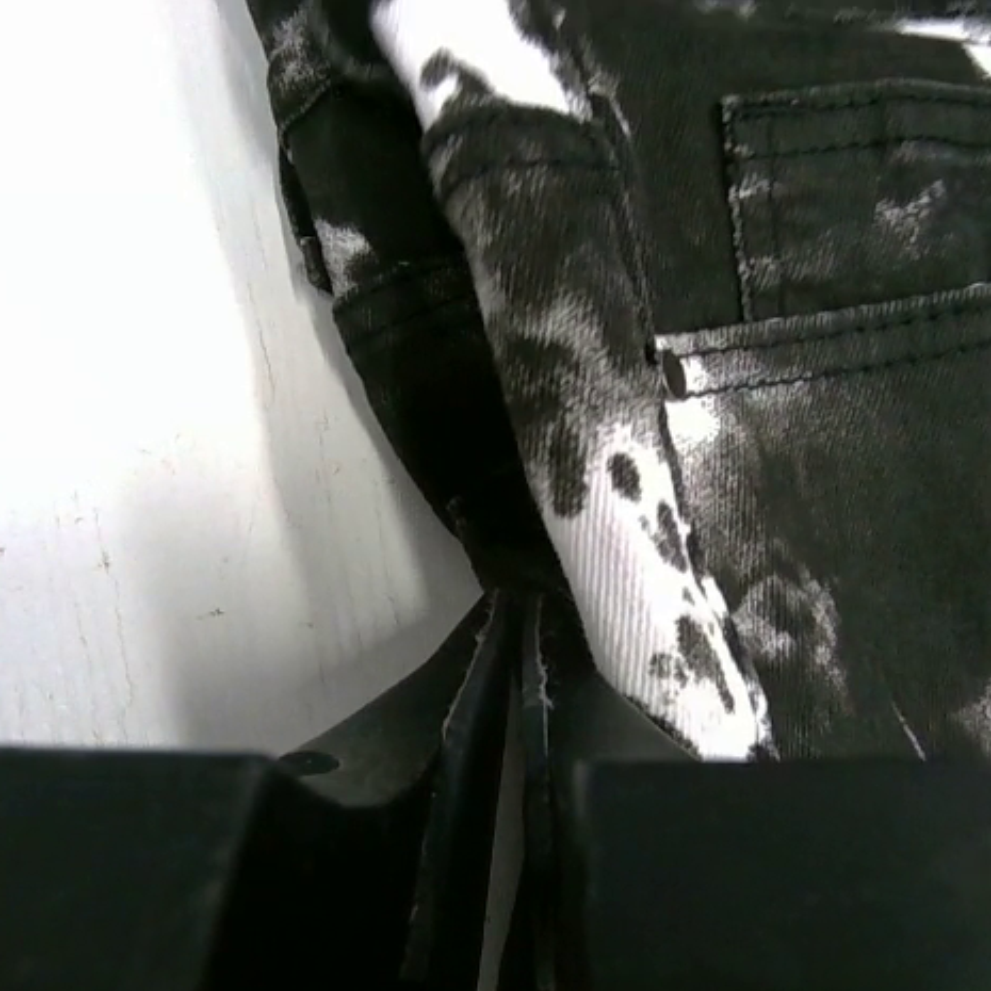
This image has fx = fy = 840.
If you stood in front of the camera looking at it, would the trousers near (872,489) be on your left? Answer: yes
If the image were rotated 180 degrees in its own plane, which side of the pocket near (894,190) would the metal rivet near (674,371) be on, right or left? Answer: right
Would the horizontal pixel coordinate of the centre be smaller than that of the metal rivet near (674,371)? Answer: yes
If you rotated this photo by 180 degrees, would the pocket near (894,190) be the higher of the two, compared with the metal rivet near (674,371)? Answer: no
